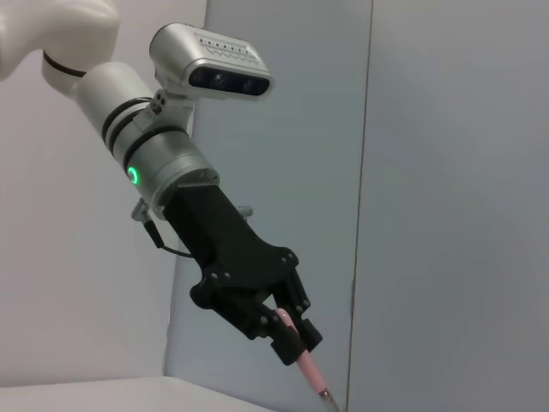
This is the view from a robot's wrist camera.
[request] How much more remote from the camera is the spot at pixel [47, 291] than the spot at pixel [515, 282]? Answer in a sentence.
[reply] The range offset of the spot at pixel [47, 291] beyond the spot at pixel [515, 282] is 7.9 inches.
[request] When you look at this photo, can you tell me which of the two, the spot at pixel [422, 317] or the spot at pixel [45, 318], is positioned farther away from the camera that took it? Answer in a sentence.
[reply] Comparing the spot at pixel [422, 317] with the spot at pixel [45, 318], the object at greater depth is the spot at pixel [45, 318].
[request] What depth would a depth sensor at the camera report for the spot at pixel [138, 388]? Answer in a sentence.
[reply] The range from the camera to the spot at pixel [138, 388] is 32.9 inches.
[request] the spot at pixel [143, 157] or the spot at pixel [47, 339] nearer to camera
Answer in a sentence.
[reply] Depth-wise, of the spot at pixel [143, 157] and the spot at pixel [47, 339], the nearer is the spot at pixel [143, 157].
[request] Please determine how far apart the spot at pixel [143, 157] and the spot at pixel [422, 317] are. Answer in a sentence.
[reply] As the crow flies, the spot at pixel [143, 157] to the spot at pixel [422, 317] is 16.8 inches.
